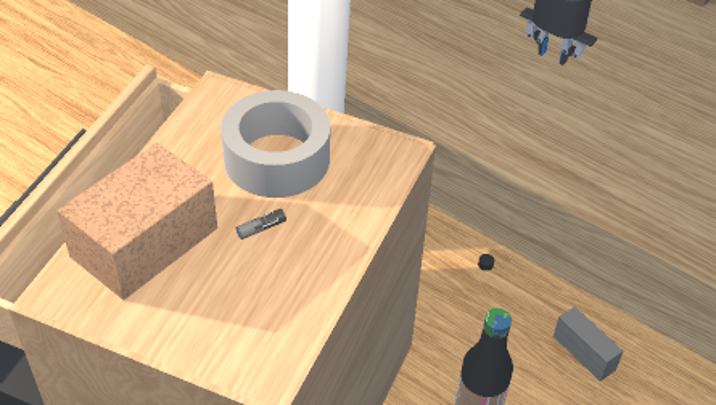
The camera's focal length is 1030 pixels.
Input: How far does the battery at (x=261, y=224) sit from the bottle at (x=485, y=381)? Roughly is fine.
Output: 0.4 metres.
Input: Compute the depth of the bottle at (x=485, y=381) in camera coordinates. Roughly is fine.
Output: 1.2 metres.
Input: Need the farther of point (x=86, y=68) and the battery at (x=261, y=224) from the camera.
Output: Point (x=86, y=68).
Input: whats closer to the camera point (x=185, y=129) or point (x=427, y=282)
Output: Point (x=185, y=129).
Input: If I'm looking through this camera, how far away is point (x=452, y=175)? Roughly is fine.
Output: 2.6 metres.
Input: Figure out the depth difference between point (x=470, y=103) and the closer point (x=179, y=147)
Roughly is fine.
Output: 1.7 metres.
Input: How far off is point (x=451, y=314) from whoever took this picture? Roughly is fine.
Output: 1.4 metres.
